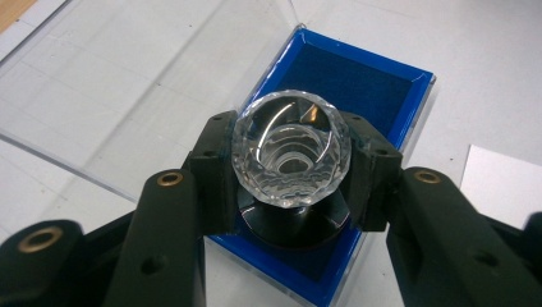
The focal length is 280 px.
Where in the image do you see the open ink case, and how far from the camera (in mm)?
(384, 82), 153 mm

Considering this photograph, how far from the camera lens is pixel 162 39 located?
0.20 m

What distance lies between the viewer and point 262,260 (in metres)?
0.12

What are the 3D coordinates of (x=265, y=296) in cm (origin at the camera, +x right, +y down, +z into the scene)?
(-0.2, 6.8, 13.2)

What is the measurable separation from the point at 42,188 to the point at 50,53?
112 mm

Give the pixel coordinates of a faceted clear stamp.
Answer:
(292,155)

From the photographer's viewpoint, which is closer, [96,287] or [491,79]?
[96,287]

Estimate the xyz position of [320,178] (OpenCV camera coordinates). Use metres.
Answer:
(0.017, 0.009, 0.094)

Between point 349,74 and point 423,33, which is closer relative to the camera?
point 349,74

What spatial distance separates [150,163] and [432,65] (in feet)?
0.60

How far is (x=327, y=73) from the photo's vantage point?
0.520ft

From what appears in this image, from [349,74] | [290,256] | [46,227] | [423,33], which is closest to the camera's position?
[46,227]

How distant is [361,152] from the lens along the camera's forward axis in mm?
87

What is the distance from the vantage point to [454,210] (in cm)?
6.4

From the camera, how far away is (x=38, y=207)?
162 millimetres

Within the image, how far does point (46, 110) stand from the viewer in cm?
18.9

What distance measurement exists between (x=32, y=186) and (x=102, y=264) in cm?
14.9

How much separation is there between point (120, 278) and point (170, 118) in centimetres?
14.0

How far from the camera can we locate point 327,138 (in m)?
0.10
